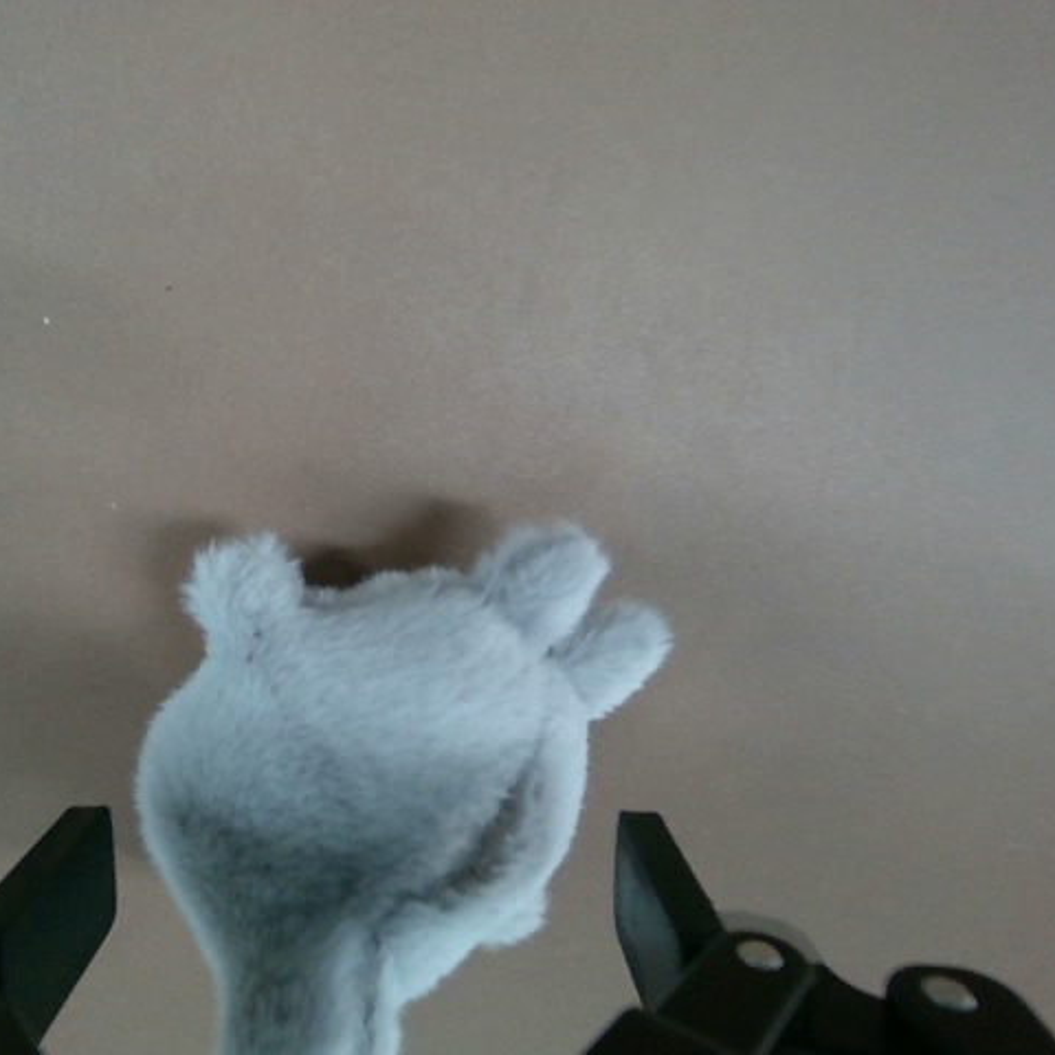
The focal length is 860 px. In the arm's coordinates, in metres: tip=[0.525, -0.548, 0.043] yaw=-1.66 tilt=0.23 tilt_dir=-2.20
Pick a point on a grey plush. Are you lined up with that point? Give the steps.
Grey plush: pixel (368, 803)
Going straight down, the gripper lands at: (364, 859)
Gap right in the image ≈ -0.001 m
Gap up in the image ≈ 0.020 m
Image right, in the arm's axes = (cos(yaw), sin(yaw)) = (cos(-1.66), sin(-1.66)) = (-0.089, -0.996)
Image up, in the arm's axes = (-sin(yaw), cos(yaw)) = (0.996, -0.089)
Move = gap right × image right + gap up × image up = -0.001 × (-0.089, -0.996) + 0.020 × (0.996, -0.089) = (0.020, -0.001) m
Target = tip + move = (0.525, -0.548) + (0.020, -0.001) = (0.545, -0.549) m
Length of the move = √(0.020² + (-0.001)²) = 0.02002 m
Lined up (within 0.02 m)? 0.02002 ≥ 0.02, so no
